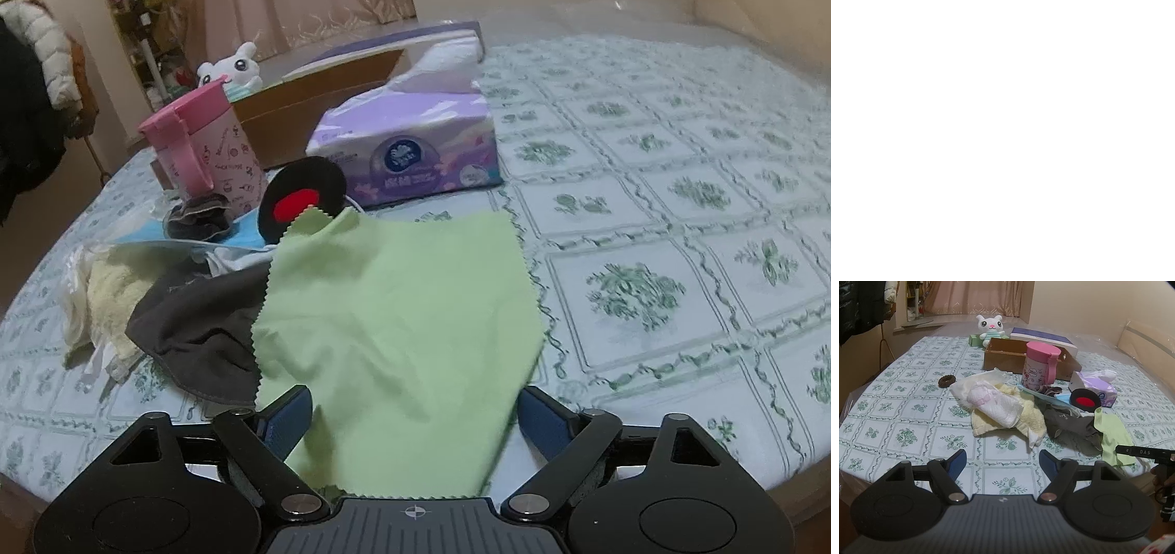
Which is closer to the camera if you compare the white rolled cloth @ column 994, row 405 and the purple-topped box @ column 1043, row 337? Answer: white rolled cloth
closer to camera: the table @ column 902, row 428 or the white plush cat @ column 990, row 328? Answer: table
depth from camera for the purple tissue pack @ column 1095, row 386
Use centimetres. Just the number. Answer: 38.6
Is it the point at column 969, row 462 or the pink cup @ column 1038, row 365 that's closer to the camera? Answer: point at column 969, row 462
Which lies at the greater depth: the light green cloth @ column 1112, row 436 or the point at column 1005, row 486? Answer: light green cloth @ column 1112, row 436
